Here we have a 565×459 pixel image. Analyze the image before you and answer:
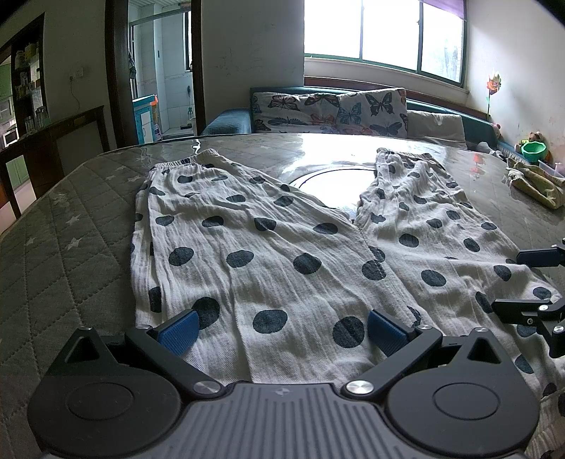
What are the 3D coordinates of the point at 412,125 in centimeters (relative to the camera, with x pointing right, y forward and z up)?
(98.7, 168.8, 95.3)

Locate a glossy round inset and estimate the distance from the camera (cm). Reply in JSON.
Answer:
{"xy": [335, 183], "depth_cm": 33.3}

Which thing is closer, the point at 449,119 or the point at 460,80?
the point at 449,119

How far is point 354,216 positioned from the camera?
0.858 ft

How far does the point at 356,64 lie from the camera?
2045mm

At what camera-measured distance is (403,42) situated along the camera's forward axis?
1.973 m

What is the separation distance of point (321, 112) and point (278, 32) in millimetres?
760

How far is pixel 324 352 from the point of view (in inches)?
5.37

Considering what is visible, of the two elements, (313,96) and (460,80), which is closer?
(313,96)

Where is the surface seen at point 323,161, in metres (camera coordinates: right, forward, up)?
(0.064, 0.400, 0.140)

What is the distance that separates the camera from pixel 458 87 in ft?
6.918

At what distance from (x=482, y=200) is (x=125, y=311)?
470 millimetres

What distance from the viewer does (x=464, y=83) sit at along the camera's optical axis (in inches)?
83.04

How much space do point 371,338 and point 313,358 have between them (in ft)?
0.114

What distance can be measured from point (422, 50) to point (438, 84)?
0.452 meters

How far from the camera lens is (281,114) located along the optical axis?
5.248 feet

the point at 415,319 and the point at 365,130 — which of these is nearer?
the point at 415,319

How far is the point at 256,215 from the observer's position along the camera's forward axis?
0.245 metres
